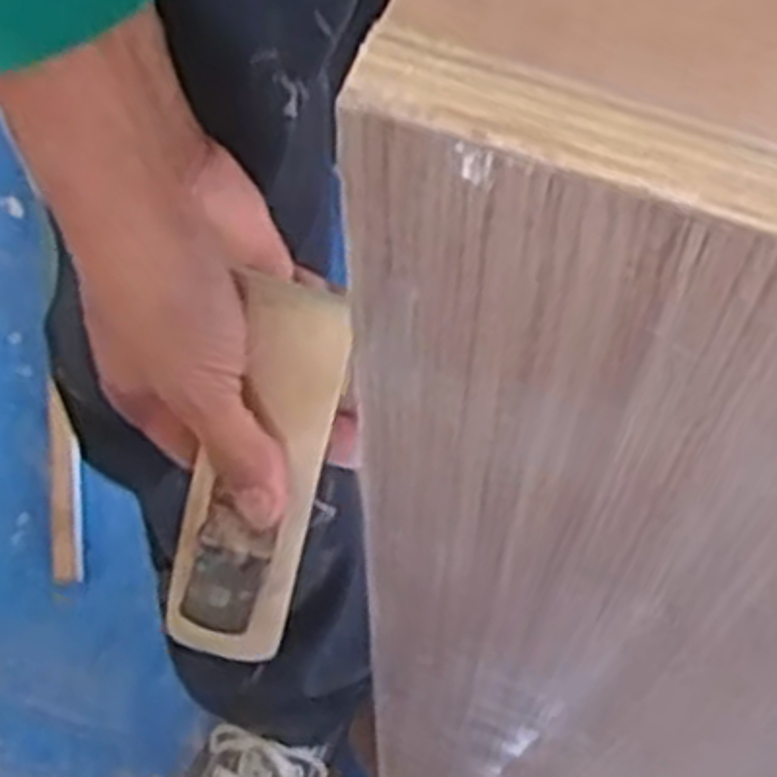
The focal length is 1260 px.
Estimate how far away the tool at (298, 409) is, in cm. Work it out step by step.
Edges: (304, 282), (219, 657)
True span parallel to the image plane ≈ 15.4 cm
Span in the image = √((304 - 219)² + (657 - 282)²) = 385 px
Distance = focal length · true span / span in the image = 1260 · 15.4 / 385 = 50.4 cm
